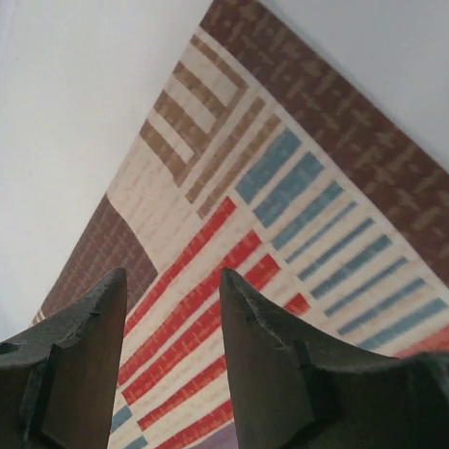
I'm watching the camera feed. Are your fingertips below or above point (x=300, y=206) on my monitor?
The fingertips appear below point (x=300, y=206) in the picture.
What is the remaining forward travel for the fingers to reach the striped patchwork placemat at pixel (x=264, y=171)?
Roughly 7.1 centimeters ahead of the tips.
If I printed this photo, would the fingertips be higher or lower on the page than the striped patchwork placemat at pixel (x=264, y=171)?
In the photo, the fingertips appear lower than the striped patchwork placemat at pixel (x=264, y=171).
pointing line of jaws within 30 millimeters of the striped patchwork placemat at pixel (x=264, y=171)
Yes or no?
No
